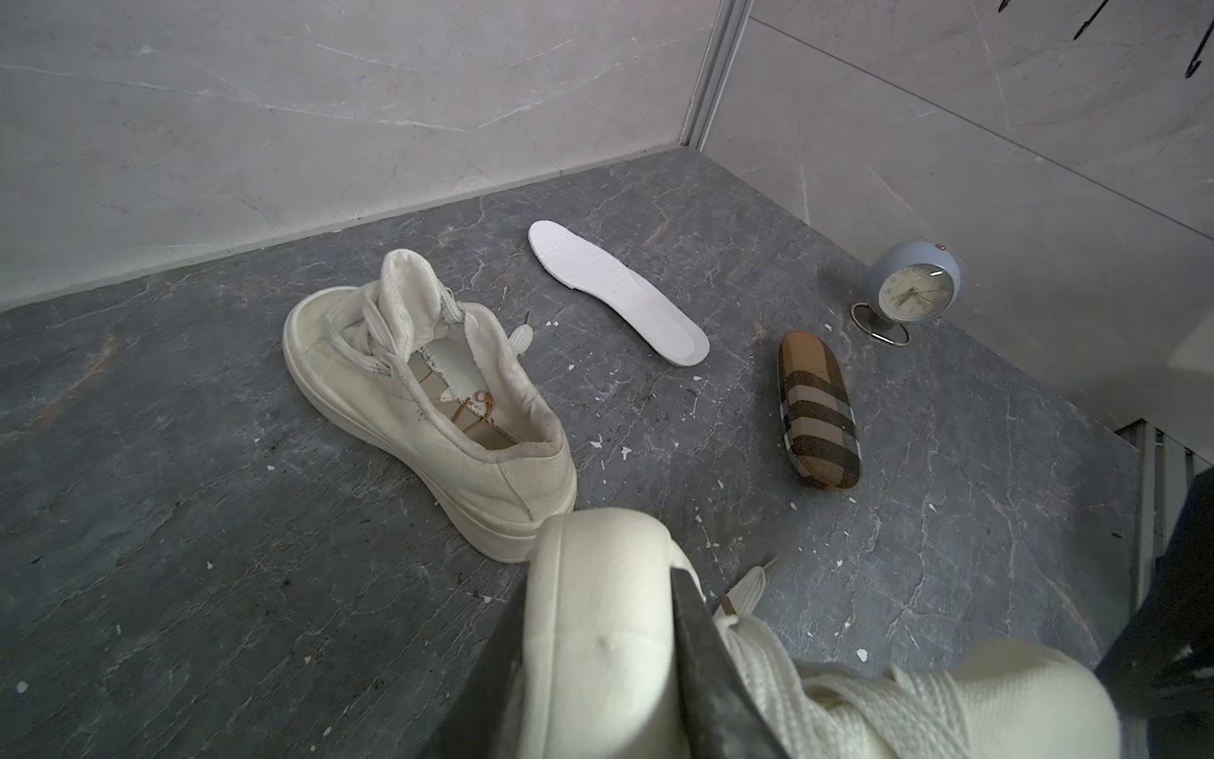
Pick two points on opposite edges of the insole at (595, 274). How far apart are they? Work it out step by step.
Real span ≈ 23.2 cm
Opposite edges: (530, 227), (705, 355)
Span in the image = √((705 − 530)² + (355 − 227)²) = 217 px
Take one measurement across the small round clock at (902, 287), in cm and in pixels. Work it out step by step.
Real span ≈ 8.8 cm
Opposite edges: (878, 260), (930, 319)
Span in the image = √((930 − 878)² + (319 − 260)²) = 79 px
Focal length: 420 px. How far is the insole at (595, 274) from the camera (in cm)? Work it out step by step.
Distance from the camera = focal length × real span ÷ span in the image = 420 × 23.2 ÷ 217 = 44.9 cm
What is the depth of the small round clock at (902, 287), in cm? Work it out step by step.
Distance from the camera = focal length × real span ÷ span in the image = 420 × 8.8 ÷ 79 = 46.8 cm
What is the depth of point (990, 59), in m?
0.497
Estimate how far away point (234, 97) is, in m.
0.348
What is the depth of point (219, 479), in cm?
26.8
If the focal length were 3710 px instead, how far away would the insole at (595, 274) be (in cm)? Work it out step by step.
Distance from the camera = focal length × real span ÷ span in the image = 3710 × 23.2 ÷ 217 = 396.6 cm
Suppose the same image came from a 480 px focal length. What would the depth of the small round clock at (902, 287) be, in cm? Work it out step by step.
Distance from the camera = focal length × real span ÷ span in the image = 480 × 8.8 ÷ 79 = 53.5 cm
